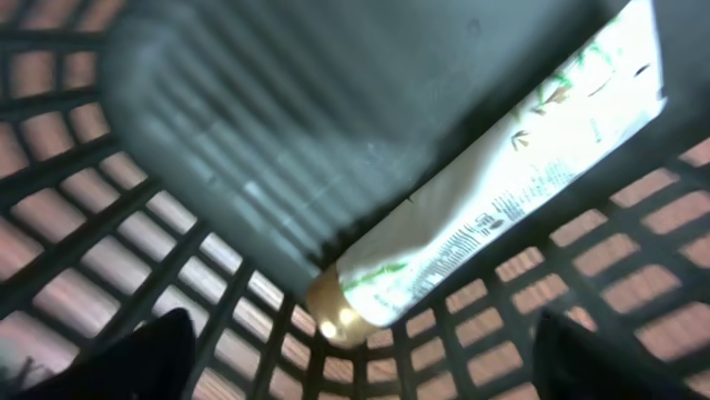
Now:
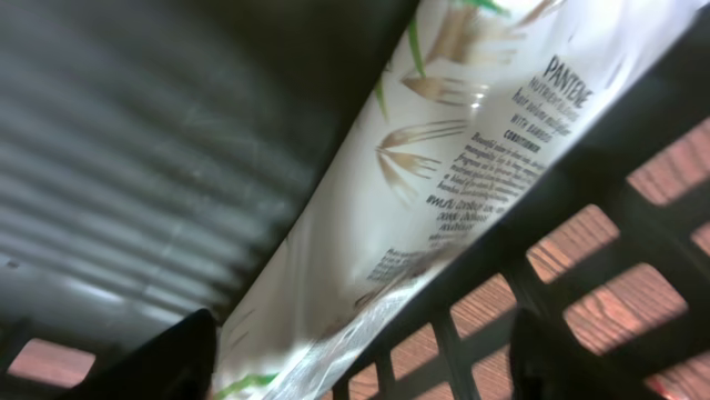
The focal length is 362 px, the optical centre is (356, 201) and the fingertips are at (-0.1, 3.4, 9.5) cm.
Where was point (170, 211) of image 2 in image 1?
[338, 166]
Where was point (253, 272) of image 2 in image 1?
[369, 223]
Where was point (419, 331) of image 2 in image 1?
[471, 283]
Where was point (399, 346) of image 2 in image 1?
[454, 293]
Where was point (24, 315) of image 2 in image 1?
[206, 217]
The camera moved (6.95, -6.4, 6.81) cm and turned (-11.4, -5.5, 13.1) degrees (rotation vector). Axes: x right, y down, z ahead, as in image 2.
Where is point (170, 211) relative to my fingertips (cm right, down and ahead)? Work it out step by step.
In image 1: (338, 166)
Lens distortion: small
Without the rotation = (338, 166) rotated by (11.4, 5.5, -13.1) degrees = (356, 93)
Parallax in x = 356 − 170 = 186 px
Pixels from centre = 356 − 356 = 0 px
Depth = (focal length × move right − pixels from centre × move ahead) ÷ parallax = (362 × 6.95 − 0 × 6.81) ÷ 186 = (2515.9 − 0) ÷ 186 = 2515.9 ÷ 186 = 13.5 cm
Right of the camera = (x − centre x) × depth ÷ focal length = (170 − 356) × 13.5 ÷ 362 = -6.9 cm
Down from the camera = (y − centre y) × depth ÷ focal length = (211 − 201) × 13.5 ÷ 362 = 0.4 cm
Offset = (right, down, depth) − fingertips = (-6.9, 0.4, 13.5) − (-0.1, 3.4, 9.5) = (-6.8, -3.0, 4.0) cm
Between the fingers? no
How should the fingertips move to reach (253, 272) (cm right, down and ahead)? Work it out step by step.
In image 1: (369, 223)
Lens distortion: small
Without the rotation = (369, 223) rotated by (11.4, 5.5, -13.1) degrees = (401, 143)
Parallax in x = 401 − 253 = 148 px
Pixels from centre = 401 − 356 = 45 px
Depth = (focal length × move right − pixels from centre × move ahead) ÷ parallax = (362 × 6.95 − 45 × 6.81) ÷ 148 = (2515.9 − 306.45) ÷ 148 = 2209.45 ÷ 148 = 14.9 cm
Right of the camera = (x − centre x) × depth ÷ focal length = (253 − 356) × 14.9 ÷ 362 = -4.2 cm
Down from the camera = (y − centre y) × depth ÷ focal length = (272 − 201) × 14.9 ÷ 362 = 2.9 cm
Offset = (right, down, depth) − fingertips = (-4.2, 2.9, 14.9) − (-0.1, 3.4, 9.5) = (-4.1, -0.5, 5.4) cm
Between the fingers? no
